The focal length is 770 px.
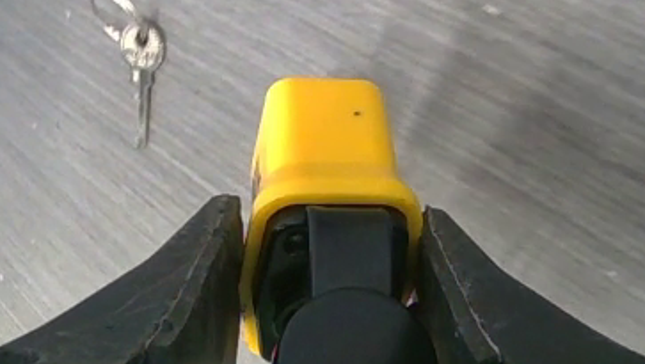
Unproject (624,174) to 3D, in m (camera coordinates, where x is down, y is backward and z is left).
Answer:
(-0.002, -0.161, -0.064)

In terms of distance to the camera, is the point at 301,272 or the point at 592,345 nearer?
the point at 592,345

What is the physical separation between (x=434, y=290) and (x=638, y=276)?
7.0 centimetres

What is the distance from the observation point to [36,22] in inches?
12.09

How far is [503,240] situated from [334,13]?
7.5 centimetres

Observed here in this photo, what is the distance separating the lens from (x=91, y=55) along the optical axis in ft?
0.935

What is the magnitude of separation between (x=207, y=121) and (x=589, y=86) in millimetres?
126

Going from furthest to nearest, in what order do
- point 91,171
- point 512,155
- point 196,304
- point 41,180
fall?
point 41,180
point 91,171
point 512,155
point 196,304

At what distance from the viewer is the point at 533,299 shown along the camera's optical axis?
9.8 centimetres

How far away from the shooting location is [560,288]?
174 mm

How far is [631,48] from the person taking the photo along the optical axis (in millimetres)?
156

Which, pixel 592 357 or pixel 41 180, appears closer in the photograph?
pixel 592 357

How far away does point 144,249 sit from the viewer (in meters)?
0.277

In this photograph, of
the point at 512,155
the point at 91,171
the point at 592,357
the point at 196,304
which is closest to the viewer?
the point at 592,357

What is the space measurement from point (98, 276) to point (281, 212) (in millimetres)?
192

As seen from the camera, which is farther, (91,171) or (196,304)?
(91,171)

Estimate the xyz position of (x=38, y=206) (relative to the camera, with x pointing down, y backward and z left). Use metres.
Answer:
(0.010, -0.324, 0.118)

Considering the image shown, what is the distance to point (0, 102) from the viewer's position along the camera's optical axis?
334 millimetres

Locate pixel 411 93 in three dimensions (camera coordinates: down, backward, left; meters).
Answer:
(-0.023, -0.194, -0.023)

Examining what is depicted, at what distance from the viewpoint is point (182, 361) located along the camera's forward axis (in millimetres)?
88

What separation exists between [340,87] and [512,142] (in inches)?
2.11

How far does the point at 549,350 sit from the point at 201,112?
0.184m

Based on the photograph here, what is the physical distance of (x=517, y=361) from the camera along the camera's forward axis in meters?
0.075
